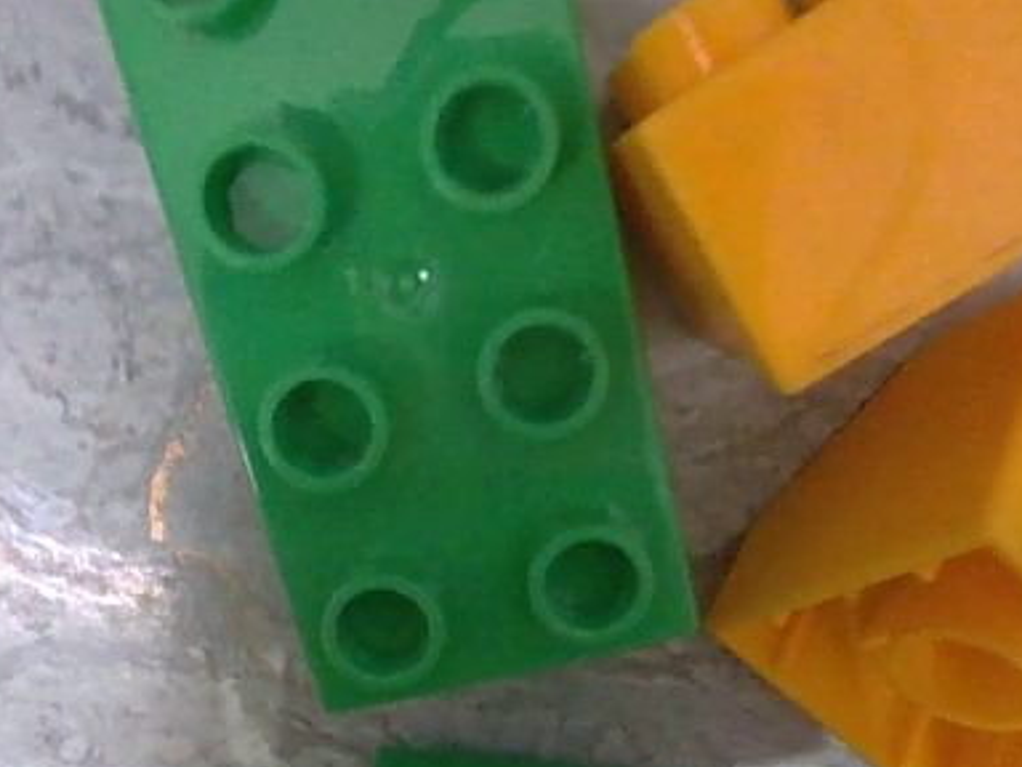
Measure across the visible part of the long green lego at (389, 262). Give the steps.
Real size ≈ 3.0 cm
Endpoints: (199, 303), (613, 214)
Apparent size = √((613 - 199)² + (303 - 214)²) = 423 px
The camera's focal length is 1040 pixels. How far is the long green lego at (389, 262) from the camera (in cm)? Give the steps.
Distance from the camera = focal length × real size / apparent size = 1040 × 3.0 / 423 = 7.4 cm
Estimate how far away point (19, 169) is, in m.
0.091
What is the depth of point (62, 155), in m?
0.090
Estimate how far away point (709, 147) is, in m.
0.061
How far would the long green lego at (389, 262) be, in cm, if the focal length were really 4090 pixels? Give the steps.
Distance from the camera = focal length × real size / apparent size = 4090 × 3.0 / 423 = 29.0 cm
